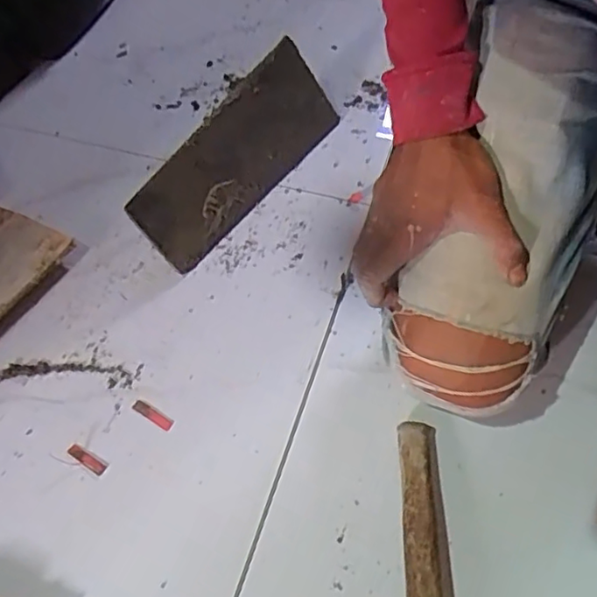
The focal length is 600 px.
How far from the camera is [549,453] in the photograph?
1.707ft

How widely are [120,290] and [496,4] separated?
43.4 cm

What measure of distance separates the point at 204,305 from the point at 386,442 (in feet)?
0.74

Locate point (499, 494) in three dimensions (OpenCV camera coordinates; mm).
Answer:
(167, 162, 500)

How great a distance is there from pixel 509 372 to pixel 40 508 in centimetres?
39.4

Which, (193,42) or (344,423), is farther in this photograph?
(193,42)

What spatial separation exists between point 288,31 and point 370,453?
64.8 cm

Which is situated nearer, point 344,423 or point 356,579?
point 356,579

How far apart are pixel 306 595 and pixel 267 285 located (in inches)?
11.50

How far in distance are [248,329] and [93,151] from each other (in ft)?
1.07

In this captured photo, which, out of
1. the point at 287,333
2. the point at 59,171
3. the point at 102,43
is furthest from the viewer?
the point at 102,43

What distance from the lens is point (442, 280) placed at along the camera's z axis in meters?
0.46

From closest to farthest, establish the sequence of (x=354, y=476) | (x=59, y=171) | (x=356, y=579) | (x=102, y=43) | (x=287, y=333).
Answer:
(x=356, y=579)
(x=354, y=476)
(x=287, y=333)
(x=59, y=171)
(x=102, y=43)

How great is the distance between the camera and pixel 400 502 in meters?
0.49

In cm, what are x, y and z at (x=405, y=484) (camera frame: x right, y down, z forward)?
(8.6, 14.9, 48.3)

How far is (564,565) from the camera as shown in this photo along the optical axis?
0.47 m

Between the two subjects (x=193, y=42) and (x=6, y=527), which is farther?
(x=193, y=42)

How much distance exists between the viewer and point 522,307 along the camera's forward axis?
44.5cm

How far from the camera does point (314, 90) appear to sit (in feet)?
2.39

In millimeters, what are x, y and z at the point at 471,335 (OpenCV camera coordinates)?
(127, 27, 443)

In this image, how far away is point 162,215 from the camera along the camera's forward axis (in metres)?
0.61

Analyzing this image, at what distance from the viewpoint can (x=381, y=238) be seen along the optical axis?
1.540 ft

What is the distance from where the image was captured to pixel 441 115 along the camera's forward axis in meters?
0.43
